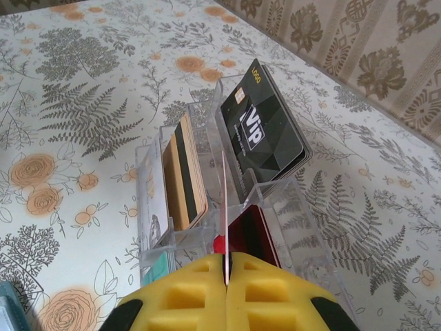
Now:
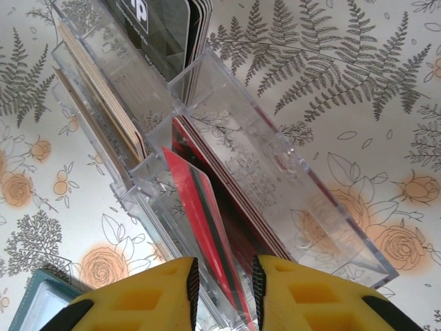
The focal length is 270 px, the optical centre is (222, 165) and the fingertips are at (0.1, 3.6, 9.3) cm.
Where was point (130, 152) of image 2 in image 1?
[179, 219]
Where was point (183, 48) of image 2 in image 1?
[280, 169]
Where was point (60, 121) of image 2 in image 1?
[118, 169]
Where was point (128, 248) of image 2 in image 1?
[108, 305]
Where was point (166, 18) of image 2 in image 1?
[277, 148]
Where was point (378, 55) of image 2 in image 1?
[380, 245]
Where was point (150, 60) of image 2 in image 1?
[240, 165]
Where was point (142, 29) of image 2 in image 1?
[247, 146]
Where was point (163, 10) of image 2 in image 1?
[278, 144]
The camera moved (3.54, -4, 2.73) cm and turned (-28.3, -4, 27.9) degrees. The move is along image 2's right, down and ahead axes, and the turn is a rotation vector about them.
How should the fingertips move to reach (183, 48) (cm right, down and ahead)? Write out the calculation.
Same point in image 1: (280, 169)
Lens distortion: small
With the camera's turn undone = (280, 169) rotated by (28.3, 4, -27.9) degrees = (268, -11)
Parallax in x = 268 - 183 = 85 px
Pixels from centre = 268 - 222 = 46 px
Depth = (focal length × move right - pixels from centre × move ahead) / parallax = (270 × 3.54 - 46 × 2.73) / 85 = (955.8 - 125.58) / 85 = 830.22 / 85 = 9.8 cm
Right of the camera = (x - centre x) × depth / focal length = (183 - 222) × 9.8 / 270 = -1.4 cm
Down from the camera = (y - centre y) × depth / focal length = (48 - 165) × 9.8 / 270 = -4.2 cm
Offset = (right, down, depth) - fingertips = (-1.4, -4.2, 9.8) - (0.1, 3.6, 9.3) = (-1.5, -7.8, 0.5) cm
Between the fingers? no
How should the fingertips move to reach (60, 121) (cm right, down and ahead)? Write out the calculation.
Same point in image 1: (118, 169)
Lens distortion: small
With the camera's turn undone = (118, 169) rotated by (28.3, 4, -27.9) degrees = (113, 82)
Parallax in x = 113 - 60 = 53 px
Pixels from centre = 113 - 222 = -109 px
Depth = (focal length × move right - pixels from centre × move ahead) / parallax = (270 × 3.54 - (-109) × 2.73) / 53 = (955.8 - (-297.57)) / 53 = 1253.37 / 53 = 23.6 cm
Right of the camera ≈ -14.3 cm
Down from the camera ≈ -3.9 cm
Offset = (right, down, depth) - fingertips = (-14.3, -3.9, 23.6) - (0.1, 3.6, 9.3) = (-14.4, -7.5, 14.3) cm
Between the fingers? no
